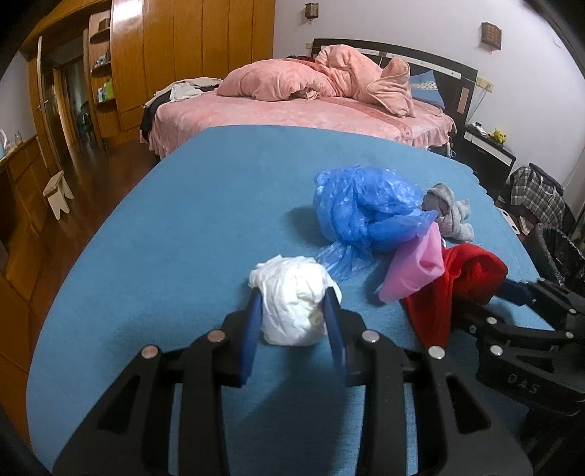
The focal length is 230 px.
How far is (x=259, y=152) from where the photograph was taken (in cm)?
31.9

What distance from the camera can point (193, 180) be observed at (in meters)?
0.262

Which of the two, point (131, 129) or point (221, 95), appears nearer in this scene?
point (221, 95)

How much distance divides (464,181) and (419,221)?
31.2cm

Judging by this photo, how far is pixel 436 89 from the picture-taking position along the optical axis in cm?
131.4

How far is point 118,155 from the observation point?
1821mm

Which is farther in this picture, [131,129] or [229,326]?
[131,129]

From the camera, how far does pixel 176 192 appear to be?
0.242 m

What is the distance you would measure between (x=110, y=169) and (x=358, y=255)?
2473mm

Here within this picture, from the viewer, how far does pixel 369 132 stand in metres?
0.643

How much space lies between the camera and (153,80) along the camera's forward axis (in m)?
1.779

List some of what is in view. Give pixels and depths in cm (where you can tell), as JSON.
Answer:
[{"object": "white stool", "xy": [59, 194]}, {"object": "pink bed", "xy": [300, 106], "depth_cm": 77.1}, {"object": "wooden wardrobe", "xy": [183, 48]}, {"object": "black-lined trash bin", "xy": [559, 253]}, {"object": "crumpled white wad", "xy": [293, 304], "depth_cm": 11.0}, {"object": "blue plastic bag", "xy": [366, 209], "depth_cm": 15.5}]

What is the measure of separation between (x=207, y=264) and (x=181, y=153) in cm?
26.2

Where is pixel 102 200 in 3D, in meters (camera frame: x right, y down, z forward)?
(-1.466, -0.312, 1.243)

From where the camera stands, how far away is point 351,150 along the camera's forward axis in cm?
34.0

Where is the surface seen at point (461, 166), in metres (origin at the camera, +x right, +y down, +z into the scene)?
(0.372, -0.164, 0.374)

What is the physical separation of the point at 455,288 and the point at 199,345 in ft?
0.495
